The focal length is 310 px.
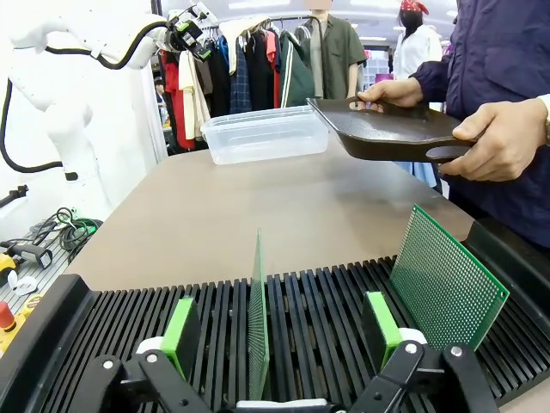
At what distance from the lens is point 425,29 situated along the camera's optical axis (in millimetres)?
1883

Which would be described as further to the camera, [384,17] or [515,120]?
[384,17]

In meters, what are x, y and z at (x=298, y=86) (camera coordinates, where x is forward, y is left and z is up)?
(1.764, -0.138, 0.769)

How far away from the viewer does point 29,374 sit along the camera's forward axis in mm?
162

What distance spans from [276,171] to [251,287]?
1.398 ft

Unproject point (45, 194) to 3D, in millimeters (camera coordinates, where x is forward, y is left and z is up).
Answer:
(1196, 1102, 91)

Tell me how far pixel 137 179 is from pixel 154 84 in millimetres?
781

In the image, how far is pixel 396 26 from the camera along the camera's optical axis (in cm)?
640.5

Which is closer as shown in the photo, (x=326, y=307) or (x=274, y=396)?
(x=274, y=396)

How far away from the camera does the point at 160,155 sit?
2.157 metres

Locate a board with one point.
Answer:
(256, 319)

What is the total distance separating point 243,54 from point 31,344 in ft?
6.299

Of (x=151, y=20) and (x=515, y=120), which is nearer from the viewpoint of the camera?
(x=515, y=120)

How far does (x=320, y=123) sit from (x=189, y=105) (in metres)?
1.436

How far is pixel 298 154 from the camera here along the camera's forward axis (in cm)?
76.0

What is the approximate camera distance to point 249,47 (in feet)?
5.787

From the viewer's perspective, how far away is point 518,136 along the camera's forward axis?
0.259 metres

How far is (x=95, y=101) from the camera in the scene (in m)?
1.632
